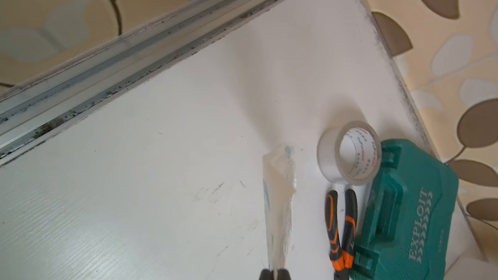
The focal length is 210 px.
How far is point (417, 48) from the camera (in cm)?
40.9
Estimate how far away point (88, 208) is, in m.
0.223
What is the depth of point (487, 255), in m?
0.571
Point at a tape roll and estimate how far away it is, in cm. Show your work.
Pixel: (349, 145)
Endpoints: (317, 153), (381, 153)
Size in pixels = 381 - 317 = 64 px
Actual size: about 10.5 cm
Distance = focal length * actual size / size in pixels = 210 * 10.5 / 64 = 34.5 cm
